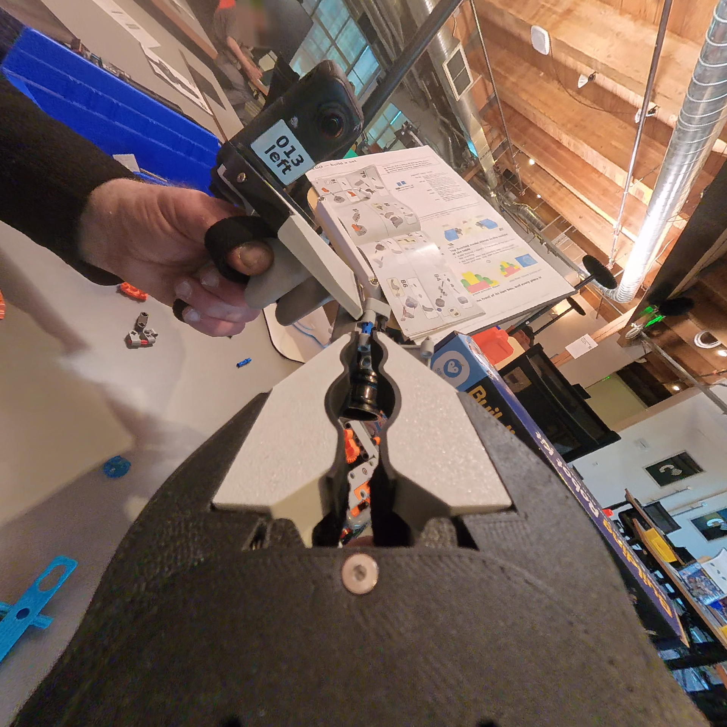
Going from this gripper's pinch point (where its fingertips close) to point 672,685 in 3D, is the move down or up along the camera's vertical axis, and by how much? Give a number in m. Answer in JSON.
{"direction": "down", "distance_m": 0.059}

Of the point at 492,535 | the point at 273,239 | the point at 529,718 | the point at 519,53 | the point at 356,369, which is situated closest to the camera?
the point at 529,718

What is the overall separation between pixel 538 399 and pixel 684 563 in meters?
3.817

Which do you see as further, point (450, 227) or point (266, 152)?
point (450, 227)

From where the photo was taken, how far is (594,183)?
15.665ft

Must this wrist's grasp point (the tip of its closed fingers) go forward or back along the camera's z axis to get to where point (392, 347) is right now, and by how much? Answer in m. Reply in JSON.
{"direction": "back", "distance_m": 0.034}

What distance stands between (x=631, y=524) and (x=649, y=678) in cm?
495.6

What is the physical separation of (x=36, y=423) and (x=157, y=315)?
163mm

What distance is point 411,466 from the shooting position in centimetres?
7.2

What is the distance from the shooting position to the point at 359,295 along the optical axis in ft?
0.530

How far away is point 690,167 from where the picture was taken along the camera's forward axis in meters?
2.369

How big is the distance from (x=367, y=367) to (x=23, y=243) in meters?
0.371

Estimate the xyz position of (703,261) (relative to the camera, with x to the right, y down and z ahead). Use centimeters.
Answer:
(404.8, -121.4, 362.9)

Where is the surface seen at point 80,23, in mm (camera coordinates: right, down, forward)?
(-658, -791, 710)

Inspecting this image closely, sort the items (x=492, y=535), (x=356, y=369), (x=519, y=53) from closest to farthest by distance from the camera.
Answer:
(x=492, y=535), (x=356, y=369), (x=519, y=53)

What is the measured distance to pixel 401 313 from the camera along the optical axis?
40.7 cm

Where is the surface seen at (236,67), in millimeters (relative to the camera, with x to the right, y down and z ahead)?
(-1288, -3004, 3101)

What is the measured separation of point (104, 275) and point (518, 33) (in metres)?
6.039

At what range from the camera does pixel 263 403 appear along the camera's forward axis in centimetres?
8.9

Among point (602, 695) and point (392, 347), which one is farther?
point (392, 347)

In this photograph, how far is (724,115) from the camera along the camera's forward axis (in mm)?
1966

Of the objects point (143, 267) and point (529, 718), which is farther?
point (143, 267)

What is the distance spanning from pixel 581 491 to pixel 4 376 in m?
0.490

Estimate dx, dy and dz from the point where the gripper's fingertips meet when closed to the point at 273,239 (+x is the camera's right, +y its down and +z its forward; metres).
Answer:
(-0.053, -0.058, 0.028)

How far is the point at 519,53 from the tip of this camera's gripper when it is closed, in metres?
6.405

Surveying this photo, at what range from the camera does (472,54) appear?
4794mm

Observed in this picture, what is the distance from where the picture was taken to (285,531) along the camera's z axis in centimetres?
5.8
